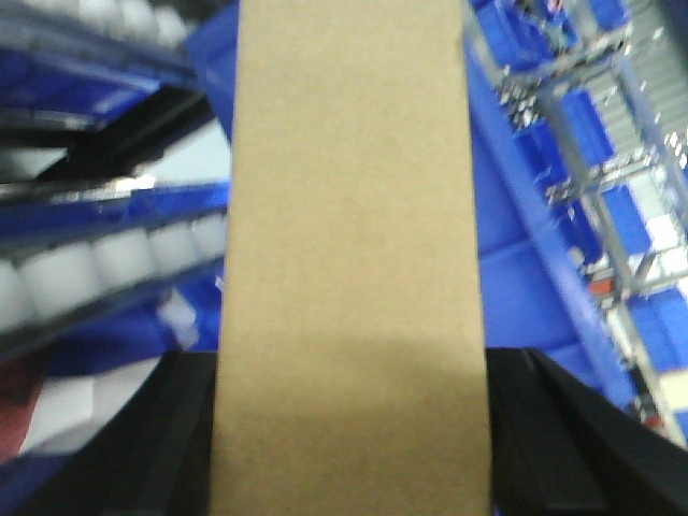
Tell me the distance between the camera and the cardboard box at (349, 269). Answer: ~9.6 centimetres
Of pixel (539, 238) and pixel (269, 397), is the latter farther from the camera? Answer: No
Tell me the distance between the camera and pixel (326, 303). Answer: ~9.5 centimetres
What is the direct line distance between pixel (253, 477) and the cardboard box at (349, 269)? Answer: ~3.9 centimetres
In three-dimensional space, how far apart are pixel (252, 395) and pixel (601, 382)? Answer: ~25.2 centimetres
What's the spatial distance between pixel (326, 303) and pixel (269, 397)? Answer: ~1.9 centimetres
